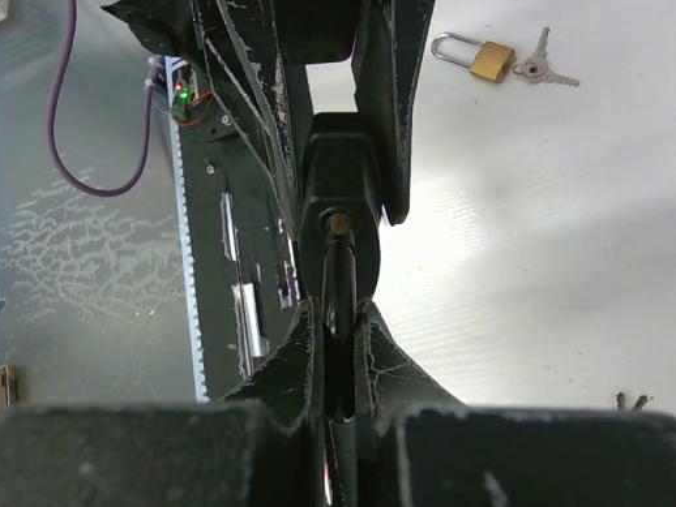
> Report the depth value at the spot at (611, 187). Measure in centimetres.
The spot at (611, 187) sits about 37cm away.
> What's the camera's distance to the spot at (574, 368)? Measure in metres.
About 0.36m.
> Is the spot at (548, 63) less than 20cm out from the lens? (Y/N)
N
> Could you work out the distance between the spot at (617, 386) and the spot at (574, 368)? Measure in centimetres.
Straight line: 3cm.
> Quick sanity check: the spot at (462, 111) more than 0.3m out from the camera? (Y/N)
Y
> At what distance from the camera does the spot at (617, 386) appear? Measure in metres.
The depth is 0.35m.
